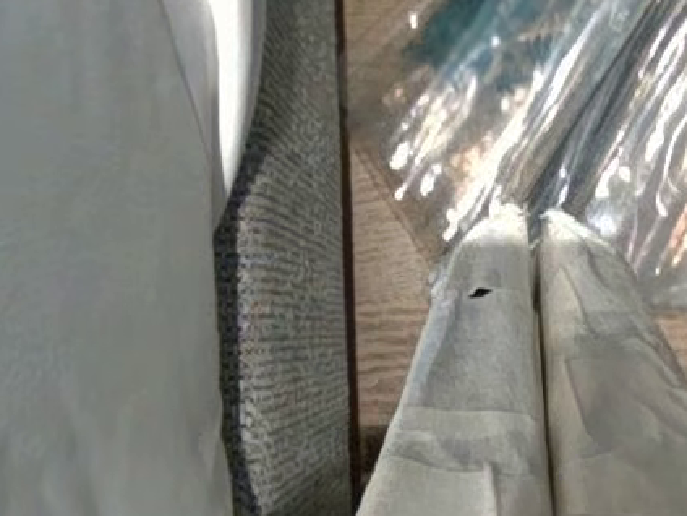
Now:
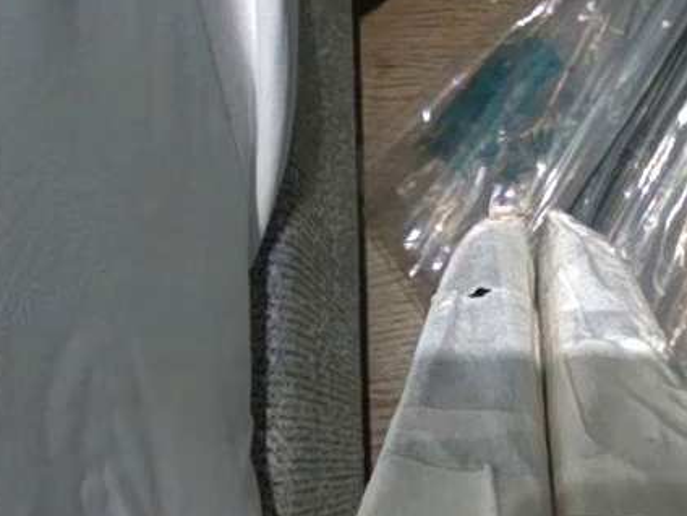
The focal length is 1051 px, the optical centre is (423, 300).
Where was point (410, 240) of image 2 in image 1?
[397, 158]
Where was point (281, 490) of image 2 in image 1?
[257, 468]
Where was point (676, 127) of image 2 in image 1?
[685, 35]
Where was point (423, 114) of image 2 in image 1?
[410, 18]
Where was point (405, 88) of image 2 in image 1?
out of view
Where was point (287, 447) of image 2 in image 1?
[263, 419]
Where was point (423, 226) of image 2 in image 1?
[411, 142]
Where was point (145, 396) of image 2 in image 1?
[83, 437]
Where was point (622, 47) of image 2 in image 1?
out of view
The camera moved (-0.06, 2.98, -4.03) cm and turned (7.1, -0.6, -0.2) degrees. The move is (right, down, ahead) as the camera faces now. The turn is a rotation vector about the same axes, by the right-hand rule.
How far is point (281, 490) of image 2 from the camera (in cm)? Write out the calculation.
Same point in image 1: (257, 468)
Lens distortion: small
With the camera's turn undone = (257, 468) rotated by (-7.1, 0.6, 0.2) degrees = (263, 604)
Shift in y = 604 - 490 = 114 px
Pixels from centre = 604 - 300 = 304 px
Depth = (focal length * move down - pixels from centre * move ahead) / shift = (1051 * 2.98 - 304 * (-4.03)) / 114 = (3131.98 - (-1225.12)) / 114 = 4357.1 / 114 = 38.2 cm
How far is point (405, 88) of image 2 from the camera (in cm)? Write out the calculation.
Same point in image 1: out of view, so can't triangulate
Depth by eye ≈ 73.2 cm
